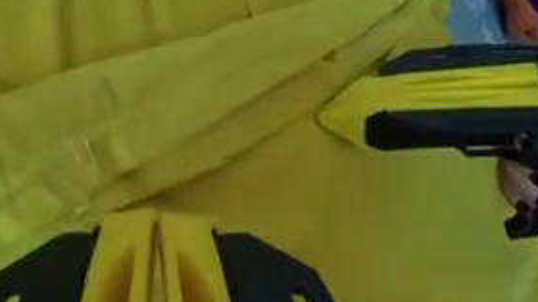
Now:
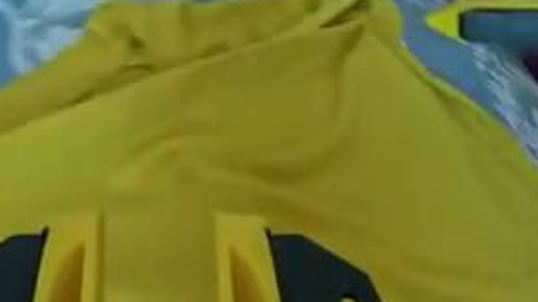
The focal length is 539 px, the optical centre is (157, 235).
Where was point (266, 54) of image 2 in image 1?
out of view
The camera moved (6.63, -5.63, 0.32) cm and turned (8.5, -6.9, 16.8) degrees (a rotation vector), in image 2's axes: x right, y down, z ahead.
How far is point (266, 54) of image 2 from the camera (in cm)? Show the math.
Same point in image 1: out of view, so can't triangulate
Depth by eye ≈ 53.4 cm
